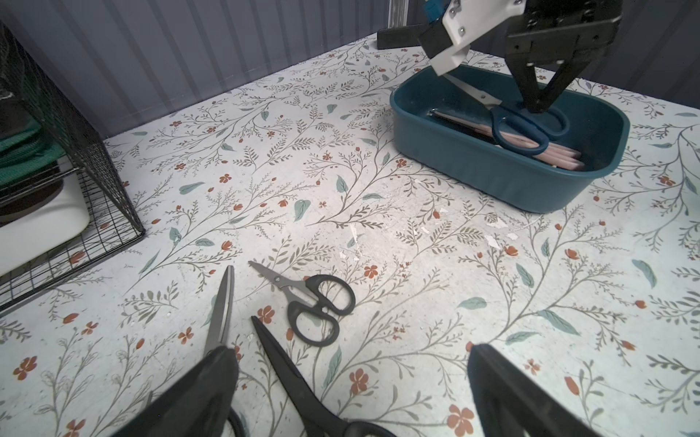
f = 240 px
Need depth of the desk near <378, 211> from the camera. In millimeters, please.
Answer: 286 mm.
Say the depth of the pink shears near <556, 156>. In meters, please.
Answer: 0.290 m.
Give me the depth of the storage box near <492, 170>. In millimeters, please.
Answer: 258 mm.
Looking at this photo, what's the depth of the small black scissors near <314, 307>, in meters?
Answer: 0.215 m.
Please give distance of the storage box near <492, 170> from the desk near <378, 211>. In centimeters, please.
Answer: 12.6 cm.
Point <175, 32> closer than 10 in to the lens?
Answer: No.
